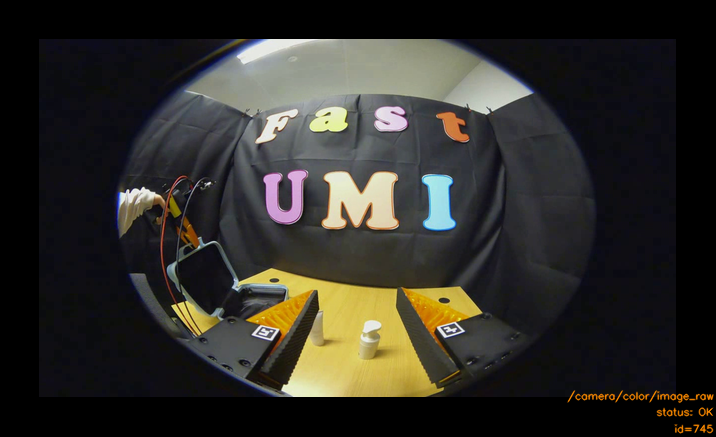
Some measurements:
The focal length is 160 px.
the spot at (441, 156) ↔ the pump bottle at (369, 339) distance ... 95.7 cm
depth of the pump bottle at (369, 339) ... 25.5 cm
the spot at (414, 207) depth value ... 74.1 cm
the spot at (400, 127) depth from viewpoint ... 80.4 cm
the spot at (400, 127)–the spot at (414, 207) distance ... 57.3 cm
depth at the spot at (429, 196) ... 73.2 cm
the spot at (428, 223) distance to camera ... 71.6 cm
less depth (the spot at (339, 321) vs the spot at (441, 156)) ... the spot at (339, 321)
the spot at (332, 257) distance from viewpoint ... 78.6 cm
